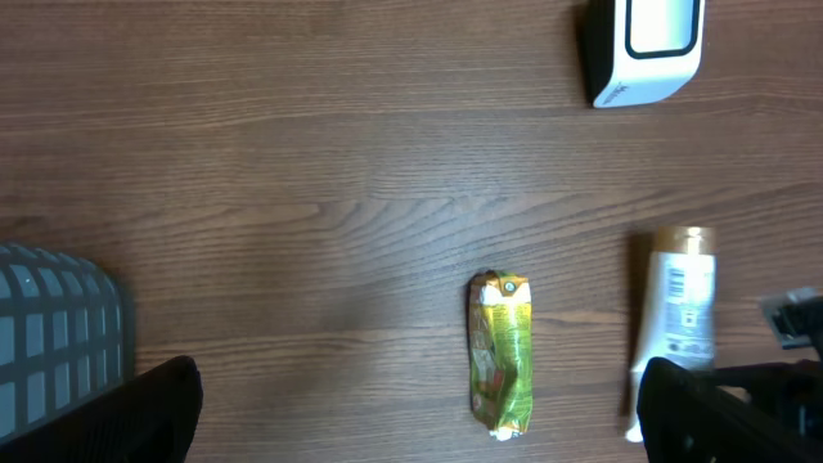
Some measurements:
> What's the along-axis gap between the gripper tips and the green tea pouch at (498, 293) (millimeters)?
233 millimeters
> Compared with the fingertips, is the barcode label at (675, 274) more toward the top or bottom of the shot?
top
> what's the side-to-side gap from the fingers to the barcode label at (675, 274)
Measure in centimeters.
24.9 centimeters to the right
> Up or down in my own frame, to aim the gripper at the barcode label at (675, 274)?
down
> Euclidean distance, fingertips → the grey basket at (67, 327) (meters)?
0.300 meters
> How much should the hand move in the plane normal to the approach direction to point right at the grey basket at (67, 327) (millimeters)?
235 millimeters to the left, 109 millimeters down
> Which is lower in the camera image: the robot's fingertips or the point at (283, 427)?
the point at (283, 427)
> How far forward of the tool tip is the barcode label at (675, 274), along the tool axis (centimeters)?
26.6 centimeters
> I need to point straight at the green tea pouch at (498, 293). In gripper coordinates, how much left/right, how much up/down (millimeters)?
74 millimeters to the right, 136 millimeters down
